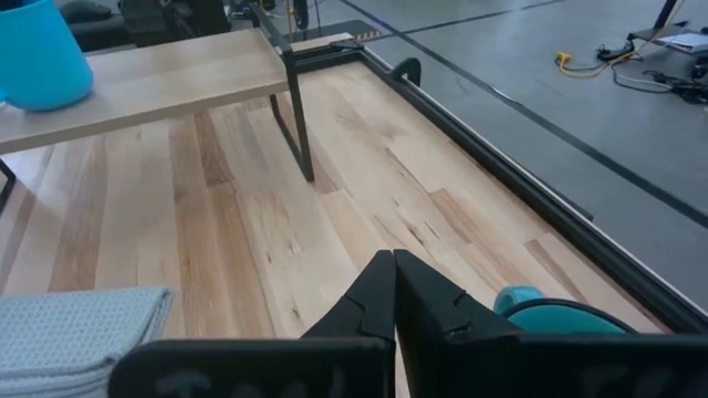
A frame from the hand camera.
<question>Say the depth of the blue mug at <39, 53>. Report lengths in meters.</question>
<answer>Along the camera's viewing axis, the blue mug at <39, 53> is 0.33 m out.</answer>
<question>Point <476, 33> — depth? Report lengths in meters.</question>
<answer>From where the picture was taken, point <476, 33> is about 3.13 m away.</answer>
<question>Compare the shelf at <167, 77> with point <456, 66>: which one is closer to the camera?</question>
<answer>Of the shelf at <167, 77> and point <456, 66>, the shallower in depth is the shelf at <167, 77>.</answer>
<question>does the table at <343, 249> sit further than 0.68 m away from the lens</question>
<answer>no</answer>
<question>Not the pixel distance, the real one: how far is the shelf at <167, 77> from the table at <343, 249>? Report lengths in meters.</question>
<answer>The vector from the shelf at <167, 77> to the table at <343, 249> has a length of 0.28 m.</answer>
